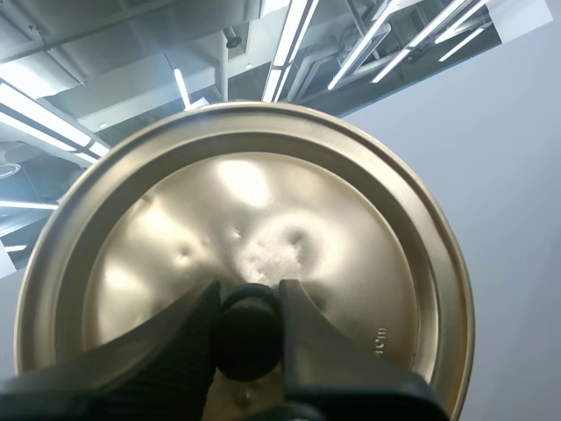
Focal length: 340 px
[request] Camera distance of the lid at pixel (263, 202) in centimeters?
[reply] 15.3 centimeters
[request] How much larger is the depth of point (543, 142) than that of point (231, 343) in centimeters?
[reply] 41.5 centimeters
[request] What's the depth of point (158, 92) in this frame in centimeters?
[reply] 314.8 centimeters
